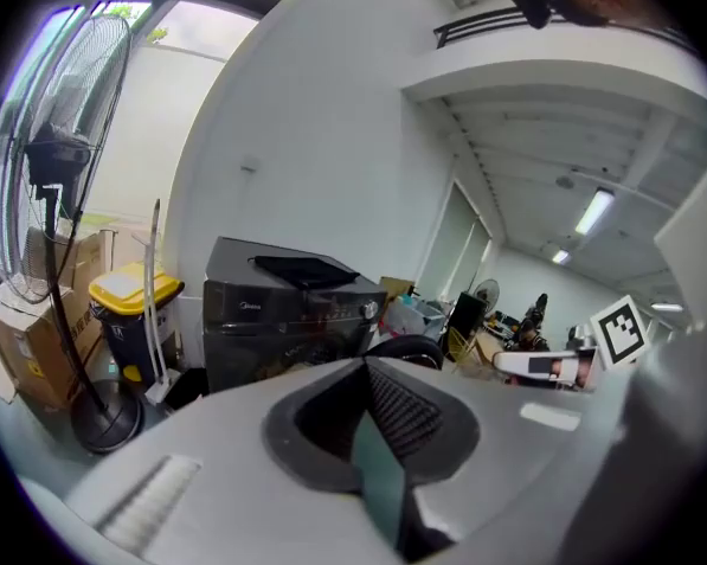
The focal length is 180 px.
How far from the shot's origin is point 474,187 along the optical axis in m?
2.348

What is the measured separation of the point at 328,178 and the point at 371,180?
1.208 feet

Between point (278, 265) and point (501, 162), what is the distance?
294.3 cm

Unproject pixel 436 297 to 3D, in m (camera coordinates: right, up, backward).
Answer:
(1.552, -0.300, -3.154)

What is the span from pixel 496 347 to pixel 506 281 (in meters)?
3.344

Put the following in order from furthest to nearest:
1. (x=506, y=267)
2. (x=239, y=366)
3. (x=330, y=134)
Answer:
(x=506, y=267) > (x=330, y=134) > (x=239, y=366)

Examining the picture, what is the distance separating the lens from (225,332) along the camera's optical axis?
0.352 m

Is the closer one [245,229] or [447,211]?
[245,229]

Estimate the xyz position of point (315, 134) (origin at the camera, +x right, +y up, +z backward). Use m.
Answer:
(-0.237, 0.897, -0.875)

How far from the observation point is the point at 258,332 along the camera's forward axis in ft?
1.310

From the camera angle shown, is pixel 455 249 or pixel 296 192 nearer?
pixel 296 192

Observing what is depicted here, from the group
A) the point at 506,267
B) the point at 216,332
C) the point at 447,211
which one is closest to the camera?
the point at 216,332

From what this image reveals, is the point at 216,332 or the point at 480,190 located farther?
the point at 480,190

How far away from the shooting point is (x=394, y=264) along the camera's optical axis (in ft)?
5.962

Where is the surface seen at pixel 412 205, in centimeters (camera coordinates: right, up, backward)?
(58.9, 76.7, -163.0)

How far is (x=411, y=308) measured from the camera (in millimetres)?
1704

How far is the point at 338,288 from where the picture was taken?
0.521 m

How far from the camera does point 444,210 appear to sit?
6.593 ft

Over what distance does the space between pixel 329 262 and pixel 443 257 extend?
247.5 cm

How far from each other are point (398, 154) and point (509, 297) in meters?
5.457

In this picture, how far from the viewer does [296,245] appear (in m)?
1.123

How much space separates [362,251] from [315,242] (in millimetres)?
449

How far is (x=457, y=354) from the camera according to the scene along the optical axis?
6.401ft
